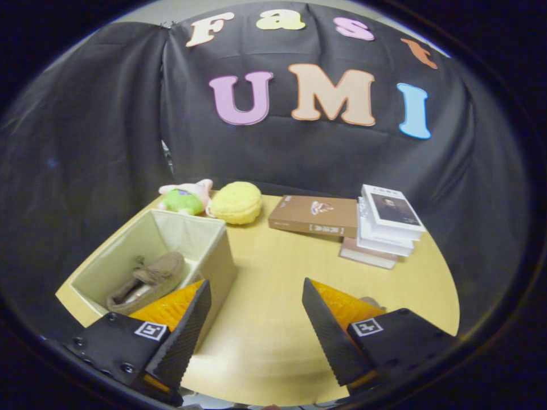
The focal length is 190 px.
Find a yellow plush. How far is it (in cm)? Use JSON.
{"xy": [235, 206], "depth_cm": 55.2}
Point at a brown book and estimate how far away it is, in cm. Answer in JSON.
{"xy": [318, 215], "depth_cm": 53.9}
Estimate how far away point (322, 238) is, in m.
0.525
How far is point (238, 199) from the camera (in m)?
0.568
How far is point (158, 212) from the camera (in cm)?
37.6
